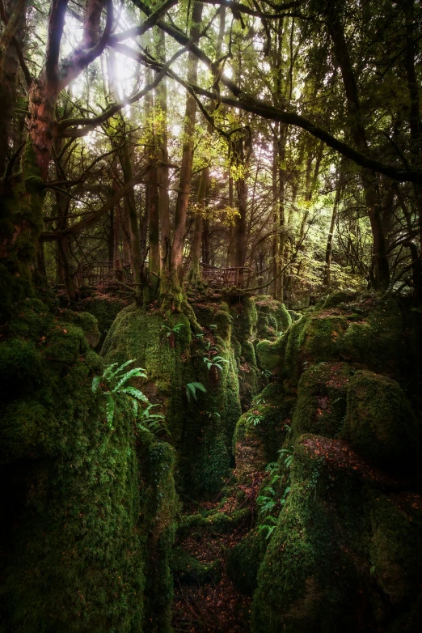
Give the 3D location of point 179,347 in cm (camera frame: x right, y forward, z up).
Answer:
(-82, 751, -82)

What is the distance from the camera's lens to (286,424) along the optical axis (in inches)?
234

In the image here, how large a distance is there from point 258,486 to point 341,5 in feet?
25.4

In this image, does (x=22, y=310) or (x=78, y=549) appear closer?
(x=78, y=549)

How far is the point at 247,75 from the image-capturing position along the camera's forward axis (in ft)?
30.1

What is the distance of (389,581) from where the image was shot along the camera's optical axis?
278 cm

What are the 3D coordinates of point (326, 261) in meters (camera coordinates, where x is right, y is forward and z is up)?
(5.92, 14.66, 2.85)

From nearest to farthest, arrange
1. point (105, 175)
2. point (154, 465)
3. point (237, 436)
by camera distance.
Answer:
point (154, 465) < point (237, 436) < point (105, 175)

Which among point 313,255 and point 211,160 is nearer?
point 211,160

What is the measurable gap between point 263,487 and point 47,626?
415 centimetres

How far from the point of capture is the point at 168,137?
8562 millimetres

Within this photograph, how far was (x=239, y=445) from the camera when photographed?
641cm

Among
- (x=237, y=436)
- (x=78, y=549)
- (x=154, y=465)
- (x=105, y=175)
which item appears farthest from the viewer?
(x=105, y=175)

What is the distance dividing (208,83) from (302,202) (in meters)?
4.74

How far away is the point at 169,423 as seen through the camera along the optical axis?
268 inches

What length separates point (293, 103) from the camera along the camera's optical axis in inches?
219

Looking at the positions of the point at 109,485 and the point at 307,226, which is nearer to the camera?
the point at 109,485

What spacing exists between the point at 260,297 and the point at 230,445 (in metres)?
7.64

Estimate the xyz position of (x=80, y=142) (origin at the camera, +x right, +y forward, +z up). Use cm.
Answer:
(-617, 1349, 824)

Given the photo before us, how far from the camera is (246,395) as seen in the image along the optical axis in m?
9.67

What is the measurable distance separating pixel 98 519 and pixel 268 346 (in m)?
5.24

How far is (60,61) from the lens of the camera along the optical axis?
12.2ft

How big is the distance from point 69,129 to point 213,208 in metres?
9.35
